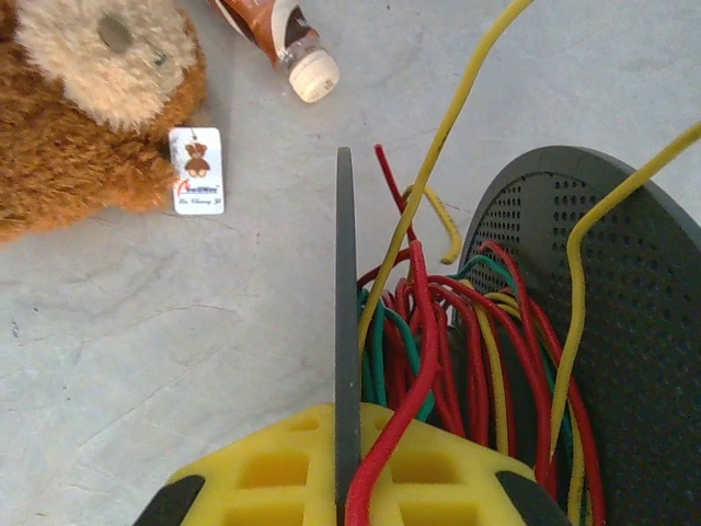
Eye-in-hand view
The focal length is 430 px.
<question>How far is the point at 648,438 from me, looking through this camera? A rough figure will do.</question>
<answer>10 centimeters.</answer>
<question>I'd like to know the distance between the point at 147,339 and the tag at 195,169. A rough figure will do.</question>
<answer>11 centimeters.</answer>
<question>How far is the point at 681,448 located from the point at 412,32? A rough figure will do.</question>
<answer>32 centimeters.</answer>
<question>Is the gap between the camera and the tag at 195,169 smaller than 18 centimeters?</question>
<answer>No.</answer>
<question>Please tell me the depth of the point at 311,132 as seen from the camera. A rough figure will do.</question>
<answer>30 centimeters.</answer>
<question>I want to know how far the point at 311,132 is from the point at 43,139. A rough figure will do.</question>
<answer>16 centimeters.</answer>
